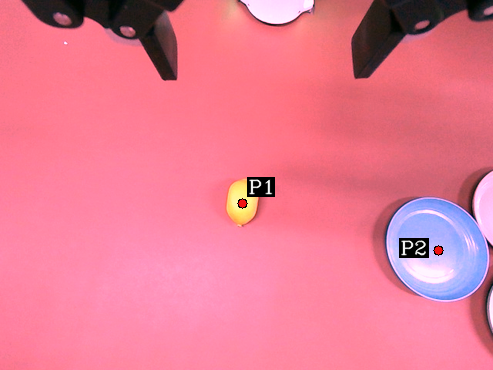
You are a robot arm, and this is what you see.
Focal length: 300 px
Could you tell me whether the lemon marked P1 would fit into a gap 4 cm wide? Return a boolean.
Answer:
false
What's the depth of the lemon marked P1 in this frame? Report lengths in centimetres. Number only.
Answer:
55.3
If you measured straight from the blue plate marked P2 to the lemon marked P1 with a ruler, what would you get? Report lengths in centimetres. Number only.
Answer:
40.9
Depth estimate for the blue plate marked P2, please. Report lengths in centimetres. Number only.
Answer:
59.4
